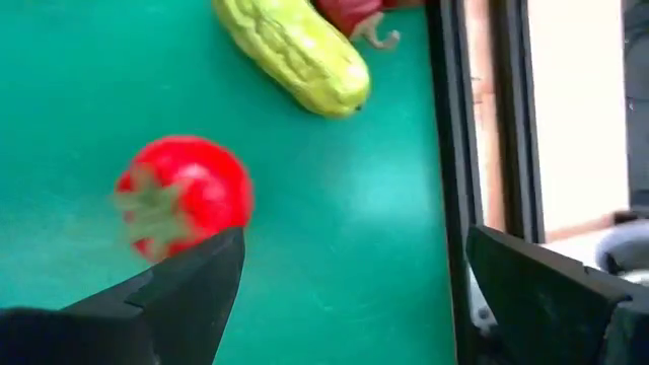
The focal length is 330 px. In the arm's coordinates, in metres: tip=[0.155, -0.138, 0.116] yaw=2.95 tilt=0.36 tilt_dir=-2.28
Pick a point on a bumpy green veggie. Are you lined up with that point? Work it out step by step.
Bumpy green veggie: at (291, 46)
Where the gripper would land: (312, 200)
Error right in the picture: about -0.018 m
Error up in the picture: about 0.091 m
Picture right, in the arm's axes = (cos(yaw), sin(yaw)) = (cos(2.95), sin(2.95)) = (-0.982, 0.190)
Picture up, in the arm's axes = (-sin(yaw), cos(yaw)) = (-0.190, -0.982)
Move = error right * picture right + error up * picture up = -0.018 * (-0.982, 0.190) + 0.091 * (-0.190, -0.982) = (0.000, -0.093) m
New position = tip + move = (0.155, -0.138) + (0.000, -0.093) = (0.155, -0.231) m
Distance to move = sqrt(0.000^2 + (-0.093)^2) = 0.093 m
Lined up (within 0.02 m)? 0.093 >= 0.02, so no
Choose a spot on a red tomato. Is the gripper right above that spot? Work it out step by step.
Red tomato: at (185, 196)
Where the gripper would land: (312, 200)
Error right in the picture: about -0.070 m
Error up in the picture: about 0.009 m
Picture right, in the arm's axes = (cos(yaw), sin(yaw)) = (cos(2.95), sin(2.95)) = (-0.982, 0.190)
Picture up, in the arm's axes = (-sin(yaw), cos(yaw)) = (-0.190, -0.982)
Move = error right * picture right + error up * picture up = -0.070 * (-0.982, 0.190) + 0.009 * (-0.190, -0.982) = (0.067, -0.022) m
New position = tip + move = (0.155, -0.138) + (0.067, -0.022) = (0.222, -0.160) m
Distance to move = sqrt(0.067^2 + (-0.022)^2) = 0.071 m
Lined up (within 0.02 m)? 0.071 >= 0.02, so no
